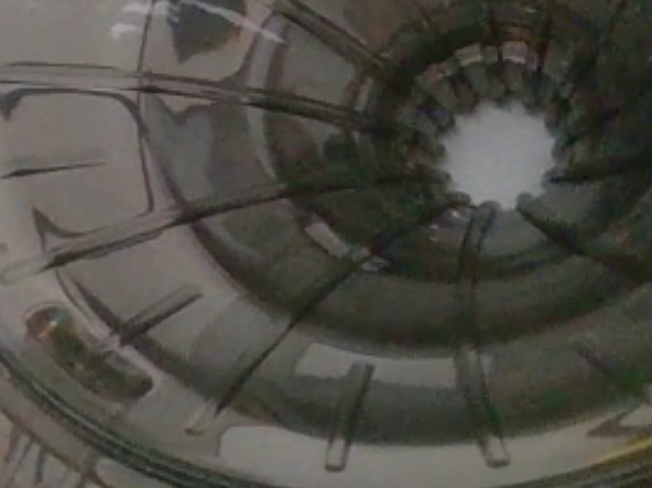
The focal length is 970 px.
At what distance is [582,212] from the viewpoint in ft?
0.456

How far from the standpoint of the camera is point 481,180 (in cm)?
15.4

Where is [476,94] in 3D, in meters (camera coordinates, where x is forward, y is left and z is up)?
(0.155, -0.023, 0.023)

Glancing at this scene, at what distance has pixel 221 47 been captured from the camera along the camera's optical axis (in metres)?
0.129

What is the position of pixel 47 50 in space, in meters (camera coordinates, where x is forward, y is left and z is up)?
(0.109, 0.032, 0.023)

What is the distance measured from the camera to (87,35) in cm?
11.3

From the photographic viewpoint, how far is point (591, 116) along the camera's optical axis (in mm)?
146

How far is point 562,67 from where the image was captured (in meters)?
0.148

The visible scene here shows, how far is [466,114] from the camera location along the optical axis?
15.7 centimetres

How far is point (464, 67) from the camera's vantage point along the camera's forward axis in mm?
152

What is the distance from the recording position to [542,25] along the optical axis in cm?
14.6
